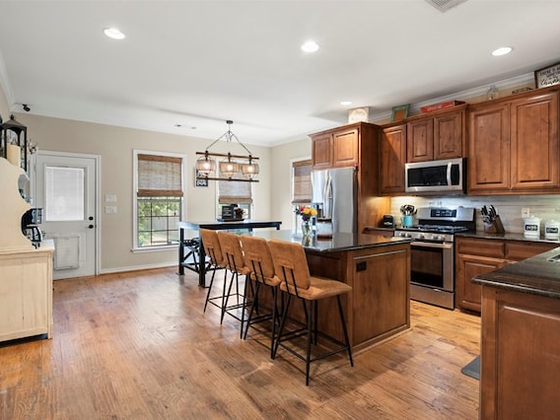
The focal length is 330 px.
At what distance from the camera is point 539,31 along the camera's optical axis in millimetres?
2676

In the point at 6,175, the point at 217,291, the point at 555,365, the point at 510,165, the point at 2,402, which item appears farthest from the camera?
the point at 217,291

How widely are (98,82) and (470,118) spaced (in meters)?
4.38

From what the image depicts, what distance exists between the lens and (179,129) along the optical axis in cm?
631

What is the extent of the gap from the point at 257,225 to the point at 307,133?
2290mm

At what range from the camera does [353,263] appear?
2.67 m

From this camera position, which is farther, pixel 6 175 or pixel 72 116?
pixel 72 116

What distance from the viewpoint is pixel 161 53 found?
3.19 metres

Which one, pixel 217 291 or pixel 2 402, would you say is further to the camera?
pixel 217 291

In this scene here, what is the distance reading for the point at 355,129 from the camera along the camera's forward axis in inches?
187

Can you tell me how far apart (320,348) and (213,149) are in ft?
17.1

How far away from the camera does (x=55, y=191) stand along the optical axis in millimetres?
5443

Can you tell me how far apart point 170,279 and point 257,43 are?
3905mm

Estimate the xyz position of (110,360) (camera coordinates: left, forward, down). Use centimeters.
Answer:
(133, 267, 118)

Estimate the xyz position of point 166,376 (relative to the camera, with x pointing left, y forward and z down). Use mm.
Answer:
(812, 2417, 1188)

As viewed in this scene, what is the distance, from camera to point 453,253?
374 cm

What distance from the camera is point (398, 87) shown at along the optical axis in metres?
4.00

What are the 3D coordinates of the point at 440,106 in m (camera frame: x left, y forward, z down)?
(-2.03, 4.18, -1.31)

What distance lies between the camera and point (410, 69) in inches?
137

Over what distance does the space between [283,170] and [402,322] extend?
4912 mm

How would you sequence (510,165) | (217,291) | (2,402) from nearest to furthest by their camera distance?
(2,402) → (510,165) → (217,291)

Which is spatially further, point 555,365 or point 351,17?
point 351,17

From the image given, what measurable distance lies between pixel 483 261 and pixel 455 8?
8.13ft
